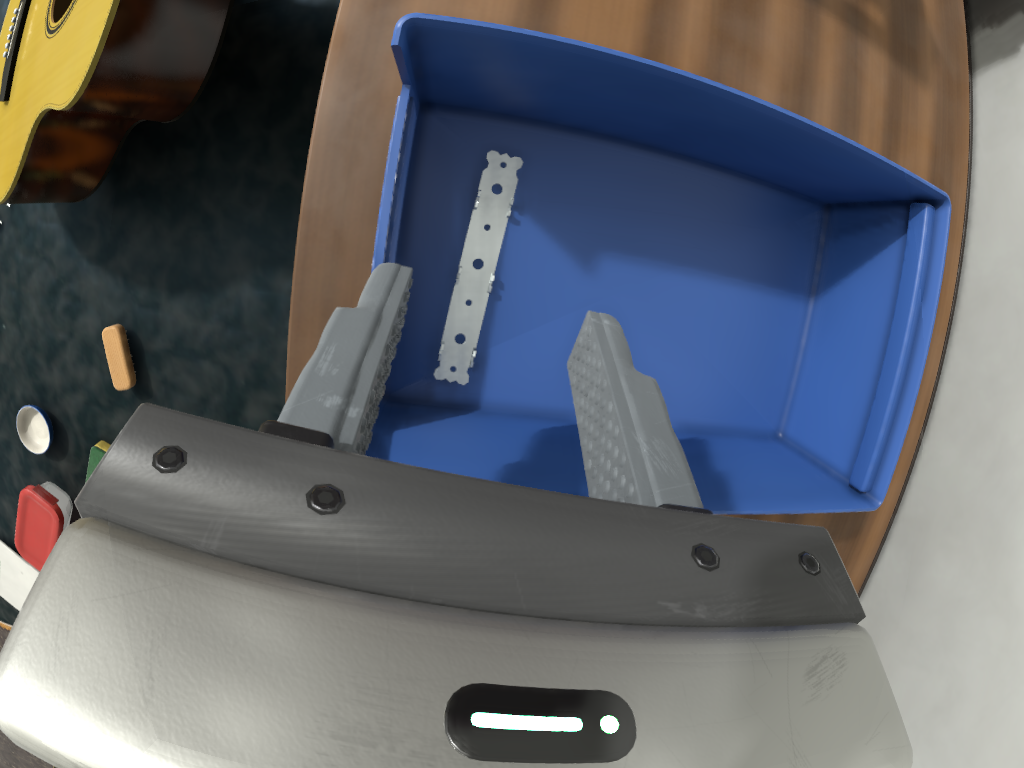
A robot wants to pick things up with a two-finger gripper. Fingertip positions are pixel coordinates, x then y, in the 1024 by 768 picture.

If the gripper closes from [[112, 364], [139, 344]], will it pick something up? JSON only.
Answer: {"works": true}

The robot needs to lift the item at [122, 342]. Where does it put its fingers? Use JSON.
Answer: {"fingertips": [[102, 345], [144, 342]]}

